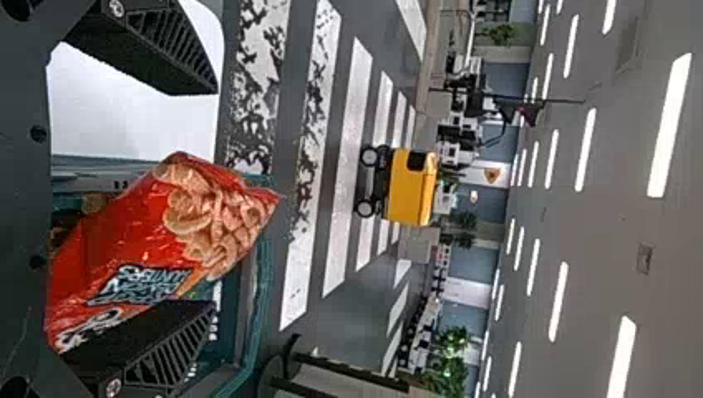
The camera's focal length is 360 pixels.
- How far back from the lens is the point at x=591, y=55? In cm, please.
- About 583.4 centimetres.
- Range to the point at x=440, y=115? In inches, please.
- About 252.8 inches from the camera.
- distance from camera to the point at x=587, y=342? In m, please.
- The point at x=587, y=342 sits about 4.214 metres away.
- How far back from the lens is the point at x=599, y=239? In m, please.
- Somewhere near 4.391 metres.
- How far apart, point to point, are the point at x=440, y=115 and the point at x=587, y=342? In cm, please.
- It's about 406.3 centimetres.
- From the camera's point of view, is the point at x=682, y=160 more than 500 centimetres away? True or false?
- False
